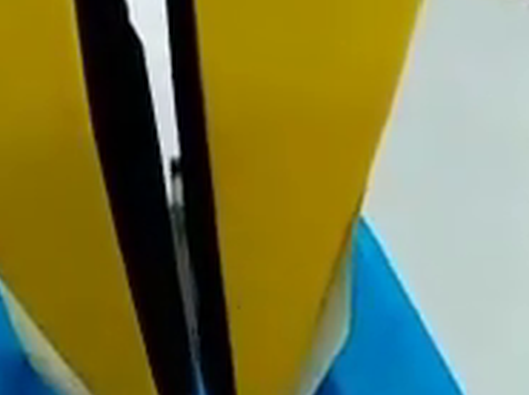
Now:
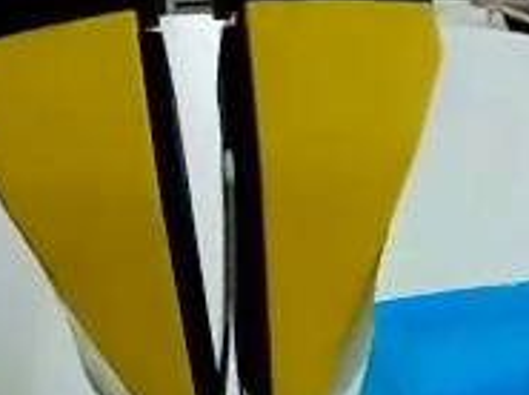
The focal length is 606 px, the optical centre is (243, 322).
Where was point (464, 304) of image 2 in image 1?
hidden
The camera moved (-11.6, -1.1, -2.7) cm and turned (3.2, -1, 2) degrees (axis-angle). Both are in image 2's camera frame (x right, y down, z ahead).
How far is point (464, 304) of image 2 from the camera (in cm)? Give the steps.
In image 1: hidden, so can't triangulate
Depth ≈ 20.3 cm
